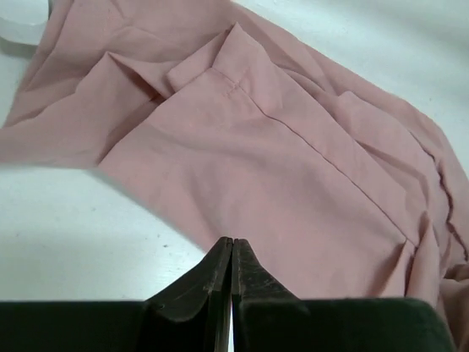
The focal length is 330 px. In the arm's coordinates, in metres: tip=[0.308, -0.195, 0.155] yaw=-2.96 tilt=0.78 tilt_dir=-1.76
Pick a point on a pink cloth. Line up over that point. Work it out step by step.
Pink cloth: pixel (231, 127)
Where the gripper would land: (185, 203)
Offset right in the image: about 0.034 m
Offset up in the image: about 0.059 m
Image right, in the arm's axes = (cos(yaw), sin(yaw)) = (cos(-2.96), sin(-2.96)) = (-0.984, -0.181)
Image up, in the arm's axes = (-sin(yaw), cos(yaw)) = (0.181, -0.984)
Move = offset right * image right + offset up * image up = 0.034 * (-0.984, -0.181) + 0.059 * (0.181, -0.984) = (-0.023, -0.064) m
Goal = tip + move = (0.308, -0.195) + (-0.023, -0.064) = (0.285, -0.259) m
Distance to move = sqrt((-0.023)^2 + (-0.064)^2) = 0.068 m
Lined up before moving (within 0.02 m)? 0.068 >= 0.02, so no
